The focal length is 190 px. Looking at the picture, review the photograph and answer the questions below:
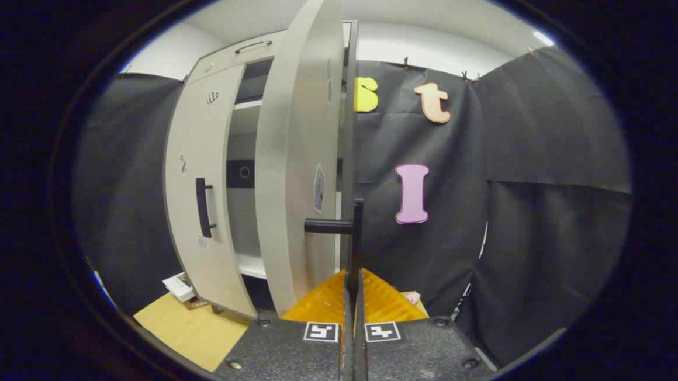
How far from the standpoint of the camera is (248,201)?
29.3cm

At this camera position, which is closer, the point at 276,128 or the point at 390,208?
the point at 276,128

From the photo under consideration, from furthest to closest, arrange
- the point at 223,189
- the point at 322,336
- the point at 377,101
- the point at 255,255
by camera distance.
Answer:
the point at 377,101, the point at 255,255, the point at 223,189, the point at 322,336

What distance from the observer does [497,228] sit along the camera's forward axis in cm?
29.1

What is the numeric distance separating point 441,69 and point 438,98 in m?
0.13

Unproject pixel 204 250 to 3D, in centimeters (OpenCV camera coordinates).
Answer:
(-14.7, 7.1, 15.4)

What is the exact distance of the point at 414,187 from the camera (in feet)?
1.13

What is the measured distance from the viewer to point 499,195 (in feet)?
0.96

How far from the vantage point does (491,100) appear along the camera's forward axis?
27.4 cm

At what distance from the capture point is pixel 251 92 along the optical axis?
238mm

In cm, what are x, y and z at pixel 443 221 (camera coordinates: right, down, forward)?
(22.3, 7.4, 34.8)

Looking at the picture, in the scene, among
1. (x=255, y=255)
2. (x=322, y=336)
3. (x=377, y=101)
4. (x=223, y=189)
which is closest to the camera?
(x=322, y=336)

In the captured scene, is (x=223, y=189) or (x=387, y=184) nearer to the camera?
(x=223, y=189)

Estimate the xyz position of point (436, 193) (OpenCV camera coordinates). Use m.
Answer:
(0.199, 0.004, 0.346)

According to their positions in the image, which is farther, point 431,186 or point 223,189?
point 431,186

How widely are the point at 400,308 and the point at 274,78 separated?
6.33 inches

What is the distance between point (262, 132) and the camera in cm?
9.0

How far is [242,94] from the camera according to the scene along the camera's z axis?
240 millimetres

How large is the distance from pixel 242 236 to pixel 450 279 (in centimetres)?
48.2

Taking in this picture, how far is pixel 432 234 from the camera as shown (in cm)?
35.3

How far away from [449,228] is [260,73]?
1.509ft

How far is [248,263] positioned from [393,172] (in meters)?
0.30

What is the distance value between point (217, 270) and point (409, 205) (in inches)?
13.44
